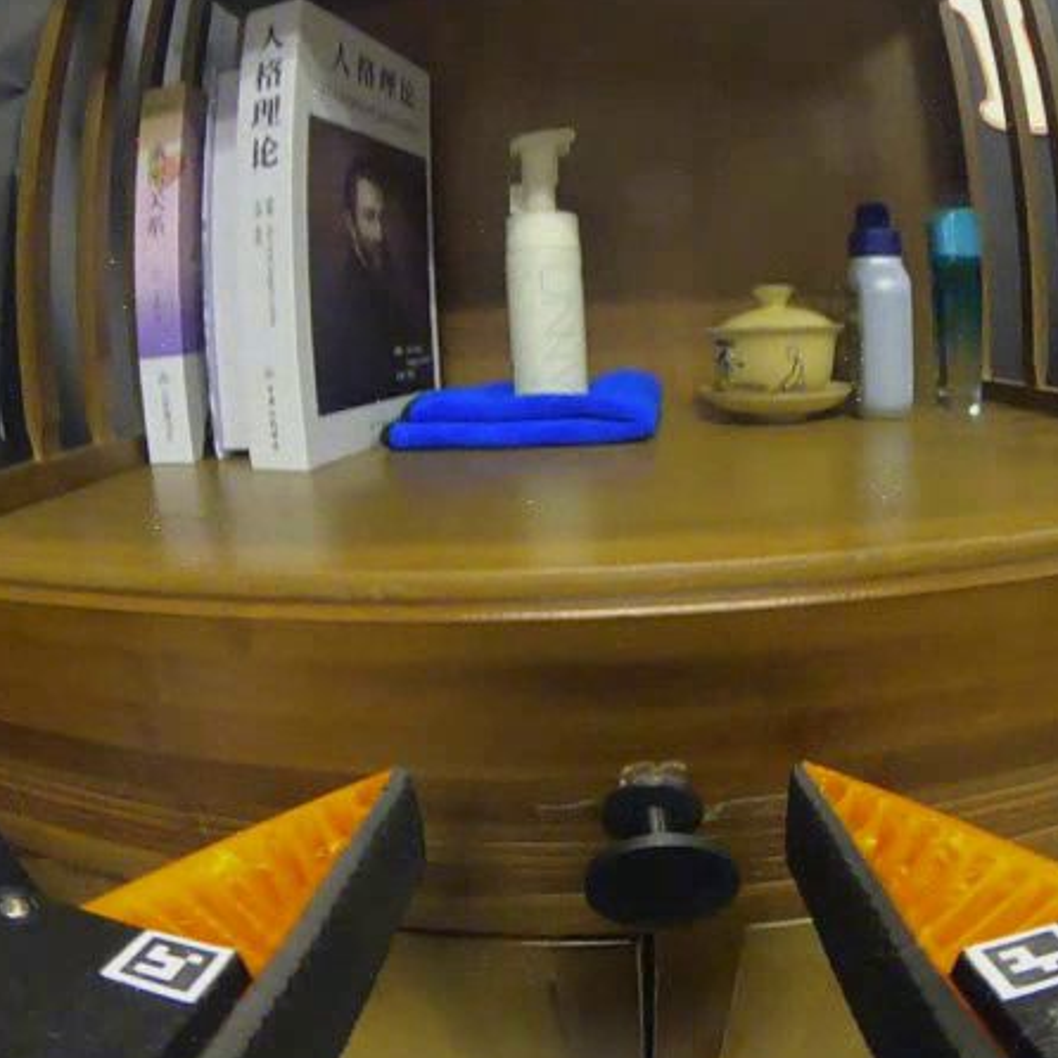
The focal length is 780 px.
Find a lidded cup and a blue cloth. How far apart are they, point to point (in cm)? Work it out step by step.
Lidded cup: at (774, 352), depth: about 40.6 cm
Blue cloth: at (525, 411), depth: about 37.9 cm
Offset in the image plane: about 13.5 cm
Depth offset = 40.6 - 37.9 = 2.7 cm
Distance = sqrt(offset in the image plane^2 + depth offset^2) = sqrt(13.5^2 + 2.7^2) = 13.8 cm
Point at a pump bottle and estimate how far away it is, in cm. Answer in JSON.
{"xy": [546, 269], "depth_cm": 41.8}
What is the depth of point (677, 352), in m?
0.529
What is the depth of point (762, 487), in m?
0.272
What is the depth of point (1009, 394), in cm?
45.0
